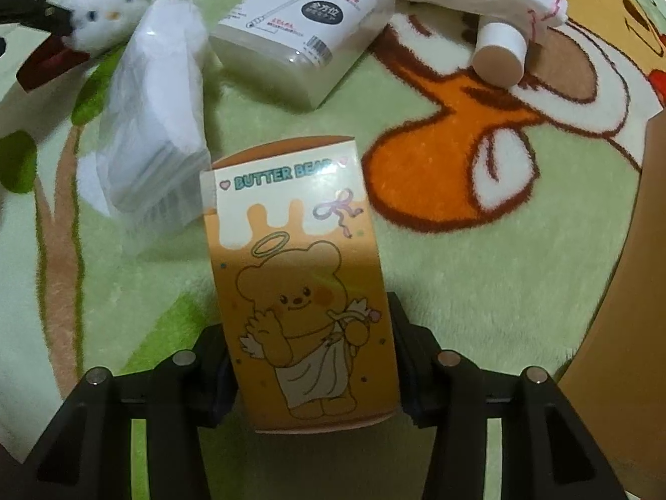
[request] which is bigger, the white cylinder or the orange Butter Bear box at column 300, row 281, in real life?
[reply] the orange Butter Bear box
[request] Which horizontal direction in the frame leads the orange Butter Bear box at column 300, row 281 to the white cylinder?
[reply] right
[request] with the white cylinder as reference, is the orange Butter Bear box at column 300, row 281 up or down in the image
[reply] down
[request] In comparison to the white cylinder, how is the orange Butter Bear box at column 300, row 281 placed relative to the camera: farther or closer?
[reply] closer
